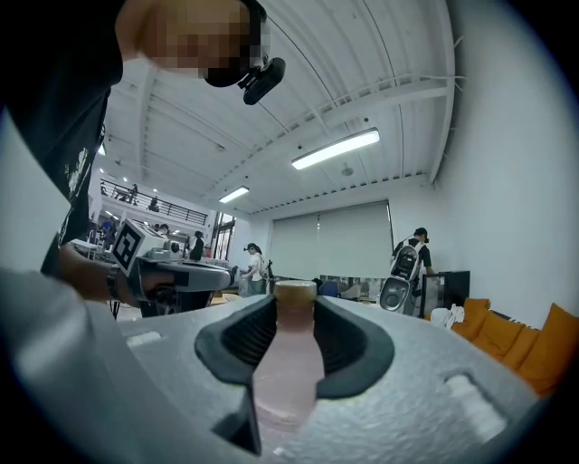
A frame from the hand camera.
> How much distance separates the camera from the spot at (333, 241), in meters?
The spot at (333, 241) appears at a camera distance of 3.57 metres.
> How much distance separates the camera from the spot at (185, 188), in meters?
The spot at (185, 188) appears at a camera distance of 3.65 metres.
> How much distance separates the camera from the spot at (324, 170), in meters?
The spot at (324, 170) appears at a camera distance of 2.69 metres.
